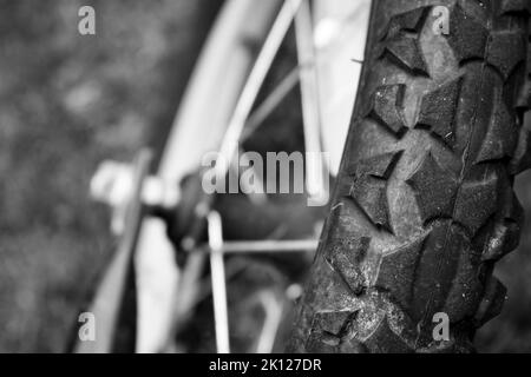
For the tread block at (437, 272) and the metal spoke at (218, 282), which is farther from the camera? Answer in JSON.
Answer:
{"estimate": "metal spoke"}
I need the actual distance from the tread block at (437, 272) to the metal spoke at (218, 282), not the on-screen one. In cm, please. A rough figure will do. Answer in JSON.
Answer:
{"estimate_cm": 13}
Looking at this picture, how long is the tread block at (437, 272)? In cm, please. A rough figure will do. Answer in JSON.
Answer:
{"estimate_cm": 3}
